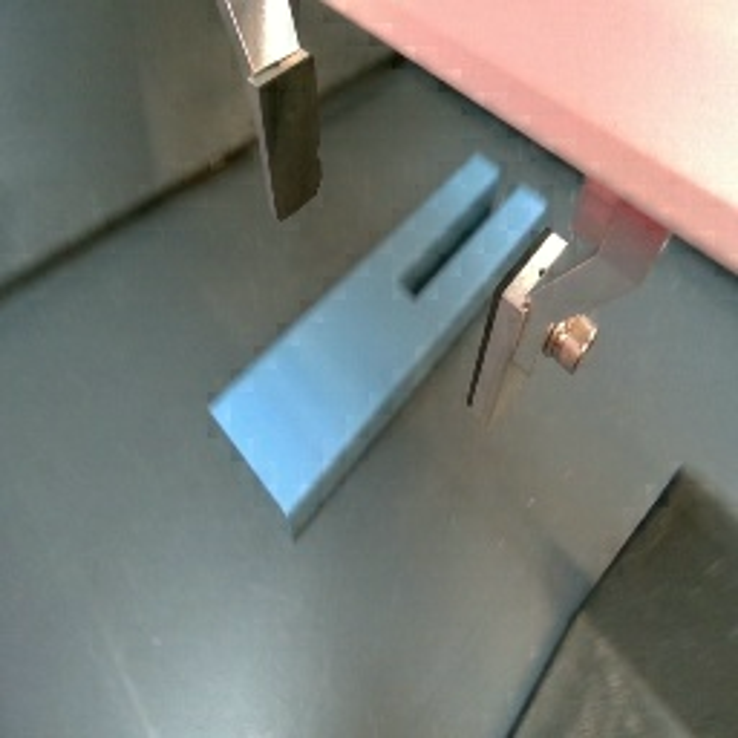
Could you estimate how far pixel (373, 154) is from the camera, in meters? 0.235
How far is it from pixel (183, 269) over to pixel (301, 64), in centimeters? 9.2
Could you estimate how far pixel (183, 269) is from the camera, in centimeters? 19.3
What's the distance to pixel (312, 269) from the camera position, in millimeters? 195
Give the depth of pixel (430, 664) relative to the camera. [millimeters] 126
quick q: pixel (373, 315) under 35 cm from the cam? Yep.
